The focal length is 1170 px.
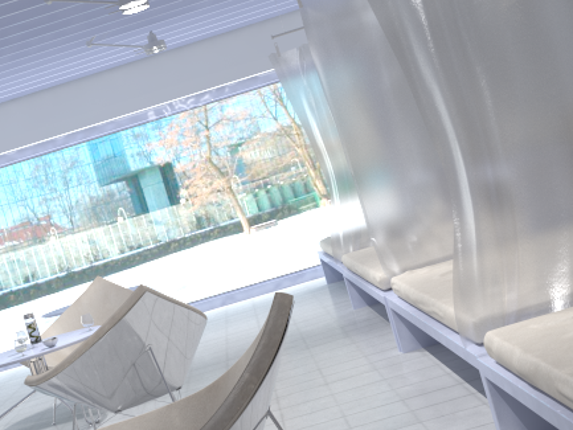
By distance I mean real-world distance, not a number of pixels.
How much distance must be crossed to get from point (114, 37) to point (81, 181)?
3.47 m

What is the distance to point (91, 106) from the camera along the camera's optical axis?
10935mm

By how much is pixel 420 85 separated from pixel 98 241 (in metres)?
9.21

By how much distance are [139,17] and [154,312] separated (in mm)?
4127

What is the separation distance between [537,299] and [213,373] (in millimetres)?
3537

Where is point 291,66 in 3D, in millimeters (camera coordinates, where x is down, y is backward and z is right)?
(-1021, -8218, 29)

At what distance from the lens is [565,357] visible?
3.03 m

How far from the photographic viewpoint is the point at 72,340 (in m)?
5.97

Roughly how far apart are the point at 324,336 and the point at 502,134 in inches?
144

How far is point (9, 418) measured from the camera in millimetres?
7671

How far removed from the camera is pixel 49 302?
1272 cm

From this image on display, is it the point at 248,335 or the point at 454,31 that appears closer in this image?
the point at 454,31

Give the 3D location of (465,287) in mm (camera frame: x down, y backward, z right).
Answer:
(238, -3896, 574)

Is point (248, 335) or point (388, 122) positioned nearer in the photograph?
point (388, 122)

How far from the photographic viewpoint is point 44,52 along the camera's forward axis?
9146 millimetres

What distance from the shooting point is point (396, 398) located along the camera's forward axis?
5.01 metres

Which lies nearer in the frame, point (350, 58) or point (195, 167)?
point (350, 58)

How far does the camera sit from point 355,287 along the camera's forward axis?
27.0 ft

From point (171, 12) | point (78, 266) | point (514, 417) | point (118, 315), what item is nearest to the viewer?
point (514, 417)

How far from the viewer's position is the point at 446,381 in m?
5.07

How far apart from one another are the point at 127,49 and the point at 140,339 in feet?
17.8

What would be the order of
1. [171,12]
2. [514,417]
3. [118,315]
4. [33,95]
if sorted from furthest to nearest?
[33,95]
[171,12]
[118,315]
[514,417]

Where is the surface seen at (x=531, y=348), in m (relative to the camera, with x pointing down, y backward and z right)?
(0.36, -3.25, 0.66)
